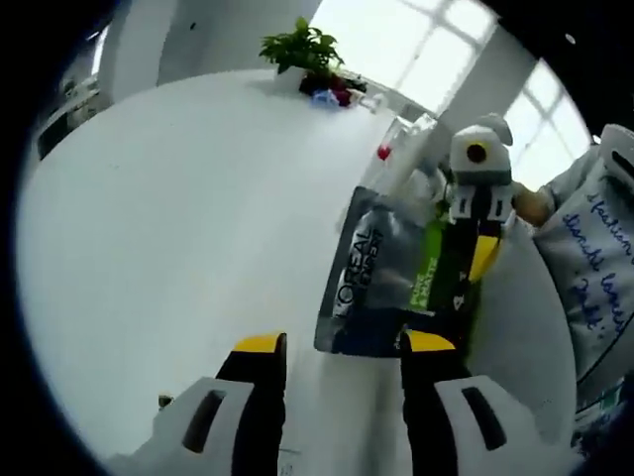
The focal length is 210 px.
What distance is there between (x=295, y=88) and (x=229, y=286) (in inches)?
37.48

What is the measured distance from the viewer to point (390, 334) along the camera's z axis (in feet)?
0.463

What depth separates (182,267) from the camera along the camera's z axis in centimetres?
17.0

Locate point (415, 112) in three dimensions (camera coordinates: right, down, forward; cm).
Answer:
(62.4, -106.3, 136.5)

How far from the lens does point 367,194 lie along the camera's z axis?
147 millimetres

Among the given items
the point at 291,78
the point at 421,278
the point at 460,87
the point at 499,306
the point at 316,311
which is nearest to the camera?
the point at 421,278

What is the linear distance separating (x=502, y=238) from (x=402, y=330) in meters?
0.134

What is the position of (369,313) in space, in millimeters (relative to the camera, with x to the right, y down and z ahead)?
(22, 48, 140)

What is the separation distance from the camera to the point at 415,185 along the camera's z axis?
200 mm

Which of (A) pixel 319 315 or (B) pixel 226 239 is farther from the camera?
(B) pixel 226 239

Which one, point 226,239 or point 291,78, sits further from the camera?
point 291,78

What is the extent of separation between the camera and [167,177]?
0.225 m

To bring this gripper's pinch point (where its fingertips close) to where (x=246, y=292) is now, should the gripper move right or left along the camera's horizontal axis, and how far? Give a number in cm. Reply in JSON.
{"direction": "left", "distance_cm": 8.7}

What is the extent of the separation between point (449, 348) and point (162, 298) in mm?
227

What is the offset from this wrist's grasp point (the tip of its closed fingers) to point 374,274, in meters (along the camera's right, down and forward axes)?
(0.028, -0.030, 0.020)

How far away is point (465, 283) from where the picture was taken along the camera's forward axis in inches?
6.37

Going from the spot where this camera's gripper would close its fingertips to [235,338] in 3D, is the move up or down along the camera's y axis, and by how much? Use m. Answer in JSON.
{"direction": "down", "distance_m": 0.032}

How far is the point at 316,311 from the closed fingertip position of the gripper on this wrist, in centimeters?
8.2

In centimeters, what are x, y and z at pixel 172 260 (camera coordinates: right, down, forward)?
(-17.2, 1.6, 16.9)

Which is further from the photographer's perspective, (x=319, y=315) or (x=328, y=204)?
(x=328, y=204)

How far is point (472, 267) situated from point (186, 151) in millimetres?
445

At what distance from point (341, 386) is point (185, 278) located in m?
0.182

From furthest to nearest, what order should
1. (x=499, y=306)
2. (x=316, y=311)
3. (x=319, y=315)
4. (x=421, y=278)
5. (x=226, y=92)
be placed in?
(x=226, y=92) > (x=499, y=306) > (x=316, y=311) > (x=421, y=278) > (x=319, y=315)

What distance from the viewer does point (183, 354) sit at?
0.124m

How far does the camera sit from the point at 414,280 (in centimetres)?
15.1

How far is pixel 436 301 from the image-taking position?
0.500ft

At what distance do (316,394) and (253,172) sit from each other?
1.020 ft
